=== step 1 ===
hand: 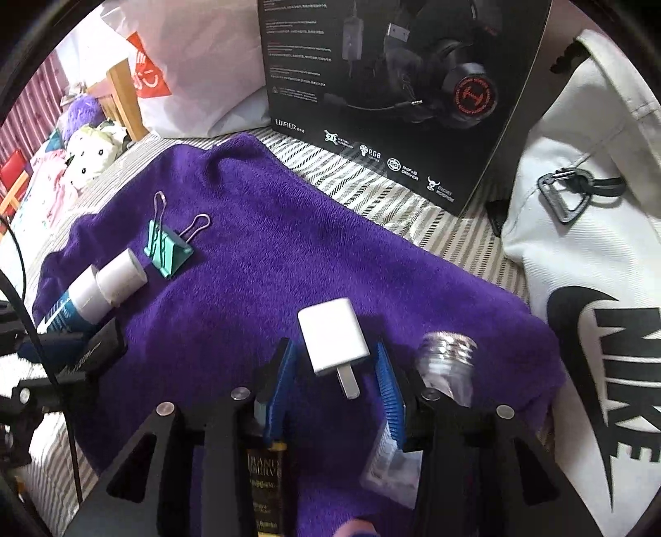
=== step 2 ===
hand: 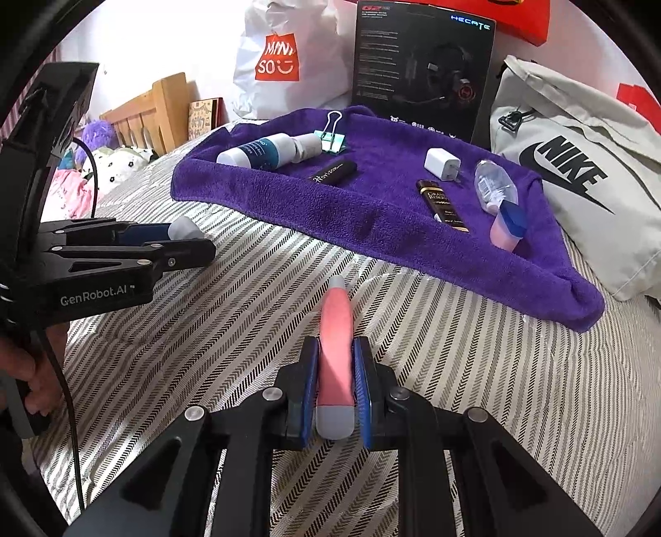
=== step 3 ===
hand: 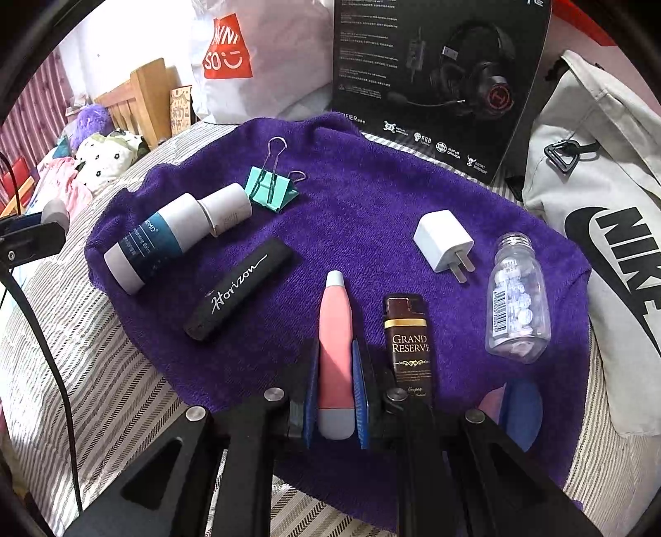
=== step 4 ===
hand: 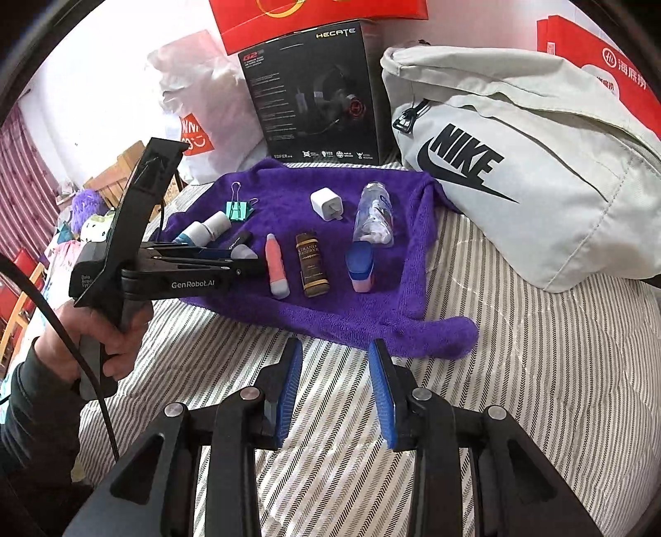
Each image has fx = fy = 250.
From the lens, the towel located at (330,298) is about 220 mm away.
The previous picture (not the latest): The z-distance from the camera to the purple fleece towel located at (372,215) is 179 mm.
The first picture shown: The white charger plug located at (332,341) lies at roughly 106 mm from the camera.
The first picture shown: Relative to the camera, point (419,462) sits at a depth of 77 mm.
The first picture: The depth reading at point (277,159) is 164 mm.
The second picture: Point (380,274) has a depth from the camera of 157 mm.
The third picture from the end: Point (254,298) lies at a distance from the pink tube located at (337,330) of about 56 mm.
